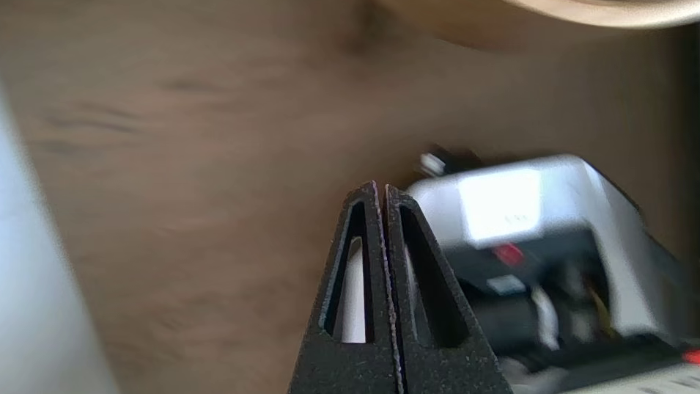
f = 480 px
1. Next, the distance between the surface at (503, 285) and the surface at (530, 12).
48.9 cm.
2. The surface at (634, 102) or the surface at (503, 285), farther from camera?
The surface at (634, 102).
3. How far is the surface at (22, 87) from where the picture was taken?
79.8 cm.
4. What distance separates the surface at (353, 12) from the camera?
83.8 cm.
5. Which is nearest the camera out of the surface at (530, 12) and the surface at (511, 340)?
The surface at (530, 12).
6. Does the surface at (676, 123) sit beyond the 60 cm mark from the camera? Answer yes or no.
Yes.
